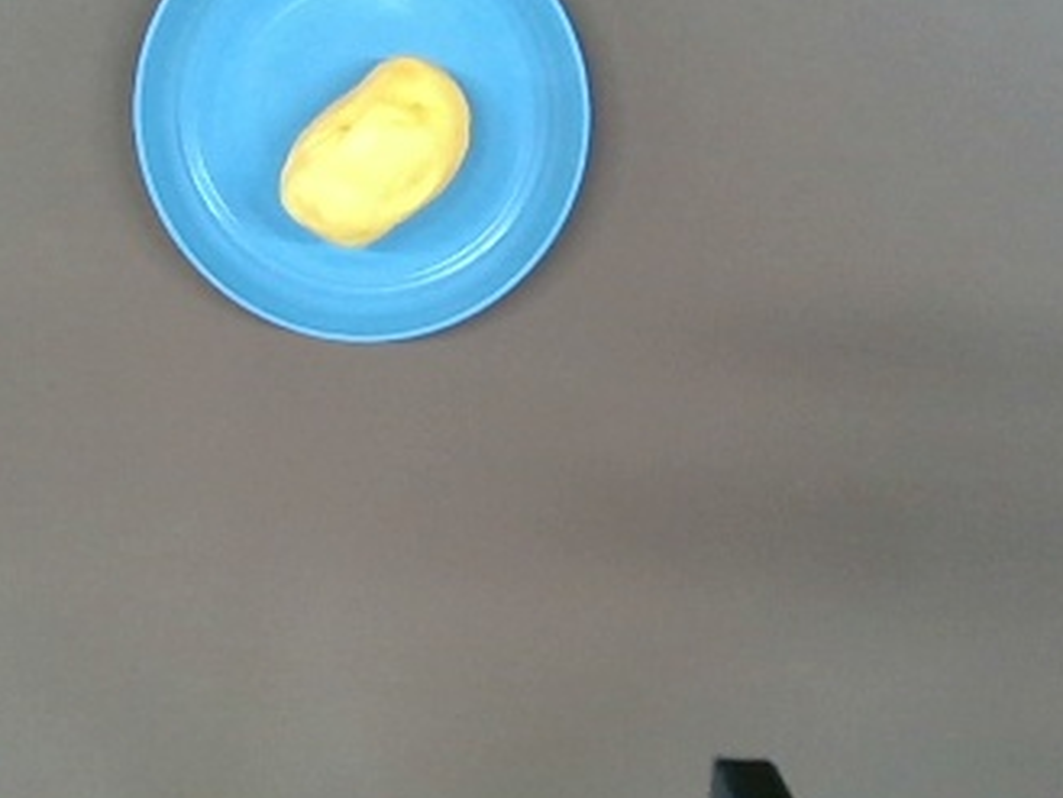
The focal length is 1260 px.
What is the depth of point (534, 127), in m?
0.561
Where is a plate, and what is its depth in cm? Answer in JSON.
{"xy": [221, 98], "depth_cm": 56.0}
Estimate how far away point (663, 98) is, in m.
0.564
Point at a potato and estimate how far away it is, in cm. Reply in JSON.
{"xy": [379, 153], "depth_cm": 52.1}
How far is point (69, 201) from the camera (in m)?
0.580
